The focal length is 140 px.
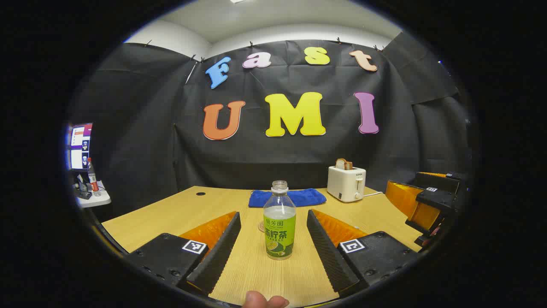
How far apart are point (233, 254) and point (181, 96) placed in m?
1.167

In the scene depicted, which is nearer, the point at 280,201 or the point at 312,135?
the point at 280,201

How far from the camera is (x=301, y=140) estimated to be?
0.706 metres

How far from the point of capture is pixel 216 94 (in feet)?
2.595

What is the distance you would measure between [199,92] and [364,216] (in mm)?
1245

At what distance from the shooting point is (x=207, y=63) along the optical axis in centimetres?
84.3

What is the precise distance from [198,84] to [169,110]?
0.320 m

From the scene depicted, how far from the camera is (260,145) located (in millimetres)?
727

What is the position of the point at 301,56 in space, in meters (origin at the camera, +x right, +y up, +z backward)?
(0.203, 0.822, -0.714)

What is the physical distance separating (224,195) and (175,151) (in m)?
0.515

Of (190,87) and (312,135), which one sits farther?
(190,87)

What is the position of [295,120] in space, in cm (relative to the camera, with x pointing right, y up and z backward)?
(11.8, 22.4, -71.0)

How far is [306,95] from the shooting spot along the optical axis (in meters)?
0.705

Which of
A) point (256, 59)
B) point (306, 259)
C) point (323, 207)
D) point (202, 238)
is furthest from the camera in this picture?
point (256, 59)

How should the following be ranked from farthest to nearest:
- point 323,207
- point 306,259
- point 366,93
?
point 366,93 → point 323,207 → point 306,259

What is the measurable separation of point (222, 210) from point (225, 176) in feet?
1.076

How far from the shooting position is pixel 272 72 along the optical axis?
745 millimetres

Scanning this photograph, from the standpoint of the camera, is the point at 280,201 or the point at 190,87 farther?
the point at 190,87

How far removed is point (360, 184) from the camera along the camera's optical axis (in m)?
0.464

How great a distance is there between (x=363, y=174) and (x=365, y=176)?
19mm

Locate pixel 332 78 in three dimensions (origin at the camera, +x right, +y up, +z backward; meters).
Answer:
(0.387, 0.587, -0.696)

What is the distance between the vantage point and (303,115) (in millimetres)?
705

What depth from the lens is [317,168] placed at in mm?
701
